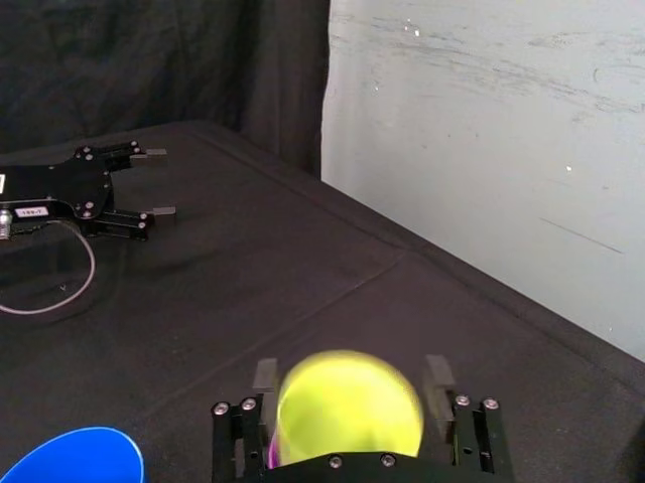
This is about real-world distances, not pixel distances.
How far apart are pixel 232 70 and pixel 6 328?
62.5cm

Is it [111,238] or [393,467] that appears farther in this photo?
[111,238]

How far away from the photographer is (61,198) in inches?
12.72

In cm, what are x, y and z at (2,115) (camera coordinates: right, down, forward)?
(-51.9, -21.3, 63.0)

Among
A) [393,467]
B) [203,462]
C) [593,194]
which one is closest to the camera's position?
[393,467]

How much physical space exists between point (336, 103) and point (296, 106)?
11.6 centimetres

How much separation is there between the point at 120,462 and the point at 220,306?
185 mm

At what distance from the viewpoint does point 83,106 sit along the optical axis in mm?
681

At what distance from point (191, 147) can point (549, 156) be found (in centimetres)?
58.0

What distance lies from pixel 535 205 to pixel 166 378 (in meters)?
0.583

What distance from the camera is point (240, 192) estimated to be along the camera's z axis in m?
0.566

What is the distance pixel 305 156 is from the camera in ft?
2.787

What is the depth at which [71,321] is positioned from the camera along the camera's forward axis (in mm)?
355

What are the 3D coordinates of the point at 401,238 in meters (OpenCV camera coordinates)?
(0.091, -0.011, 0.482)

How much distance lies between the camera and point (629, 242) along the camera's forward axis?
1.777 feet

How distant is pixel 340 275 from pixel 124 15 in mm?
577

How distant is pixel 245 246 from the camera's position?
46.0 cm

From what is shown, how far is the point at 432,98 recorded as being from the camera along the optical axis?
708 mm

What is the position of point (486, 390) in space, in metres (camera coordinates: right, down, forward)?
(0.126, 0.113, 0.312)

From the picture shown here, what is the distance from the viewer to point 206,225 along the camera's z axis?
49.1cm

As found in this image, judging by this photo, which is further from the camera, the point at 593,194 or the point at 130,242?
the point at 593,194

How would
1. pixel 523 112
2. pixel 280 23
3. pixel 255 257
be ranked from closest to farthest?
pixel 255 257, pixel 523 112, pixel 280 23

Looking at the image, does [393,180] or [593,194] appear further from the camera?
[393,180]
